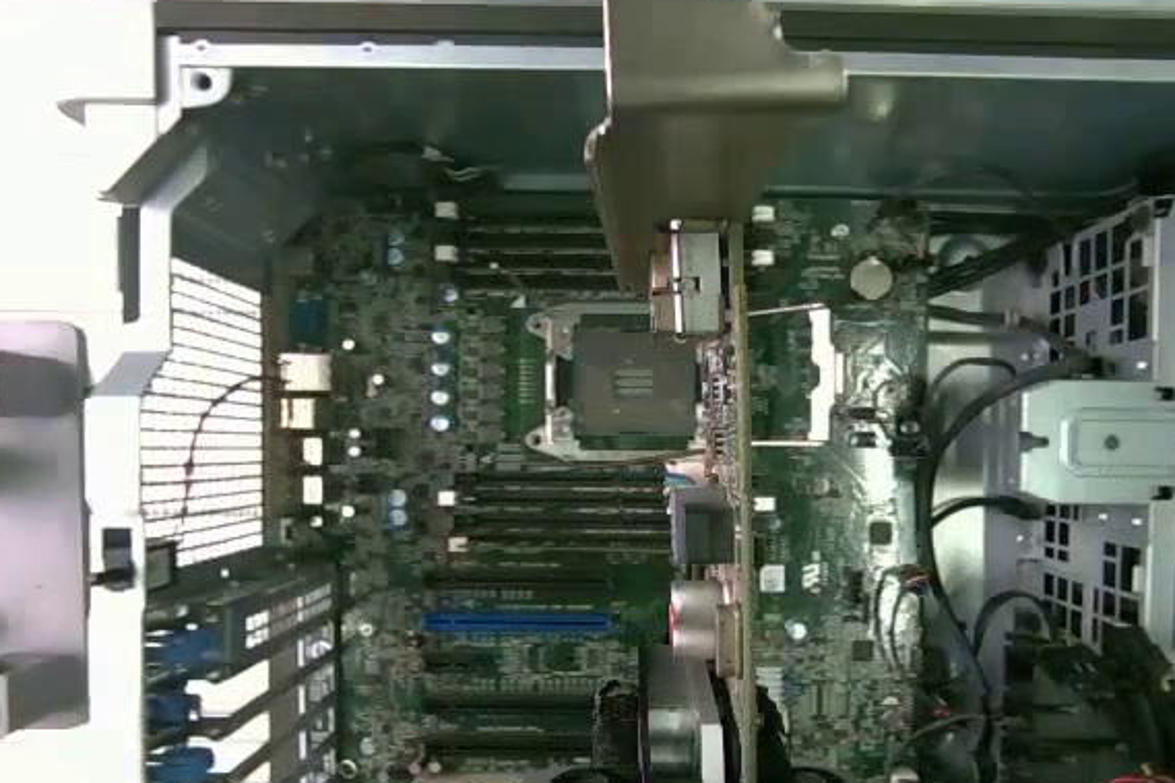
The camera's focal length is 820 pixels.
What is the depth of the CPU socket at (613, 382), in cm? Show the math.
Physical size ≈ 7.4 cm
Opposite edges: (612, 459), (615, 304)
Size in the image = sqrt((615 - 612)^2 + (459 - 304)^2) = 155 px
Depth = focal length * physical size / size in the image = 820 * 7.4 / 155 = 39.1 cm
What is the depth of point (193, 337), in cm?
29.5
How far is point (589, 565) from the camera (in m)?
0.39
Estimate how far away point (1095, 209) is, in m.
0.38
